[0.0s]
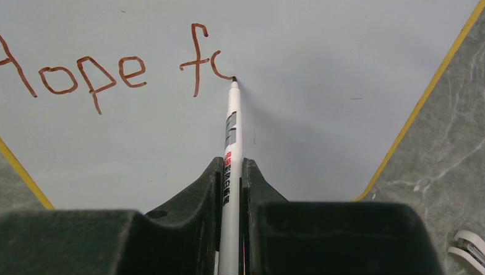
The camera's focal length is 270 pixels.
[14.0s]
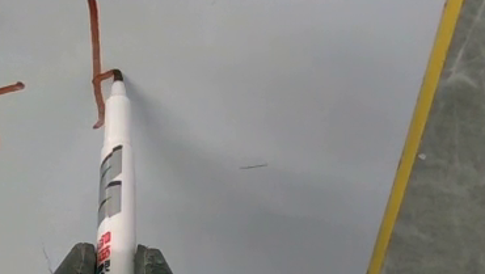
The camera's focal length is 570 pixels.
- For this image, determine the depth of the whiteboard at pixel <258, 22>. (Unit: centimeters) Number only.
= 19.7
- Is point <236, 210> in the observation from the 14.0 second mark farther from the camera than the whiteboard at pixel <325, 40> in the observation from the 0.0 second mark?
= yes
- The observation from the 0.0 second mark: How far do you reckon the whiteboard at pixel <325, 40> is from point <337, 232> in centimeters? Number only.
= 17.8
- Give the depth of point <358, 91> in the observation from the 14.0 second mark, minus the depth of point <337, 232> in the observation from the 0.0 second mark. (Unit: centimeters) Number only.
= 19.3
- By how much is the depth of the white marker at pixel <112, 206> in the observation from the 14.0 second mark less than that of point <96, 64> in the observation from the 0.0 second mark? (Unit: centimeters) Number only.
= 2.6
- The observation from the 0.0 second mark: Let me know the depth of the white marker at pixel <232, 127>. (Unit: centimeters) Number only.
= 15.3
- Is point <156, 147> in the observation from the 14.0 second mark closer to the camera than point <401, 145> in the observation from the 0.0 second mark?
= yes
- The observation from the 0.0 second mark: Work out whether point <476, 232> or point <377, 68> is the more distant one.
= point <476, 232>
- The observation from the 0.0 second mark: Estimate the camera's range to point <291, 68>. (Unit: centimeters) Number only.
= 19.6
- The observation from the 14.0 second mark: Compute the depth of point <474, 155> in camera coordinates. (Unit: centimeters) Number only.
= 45.8
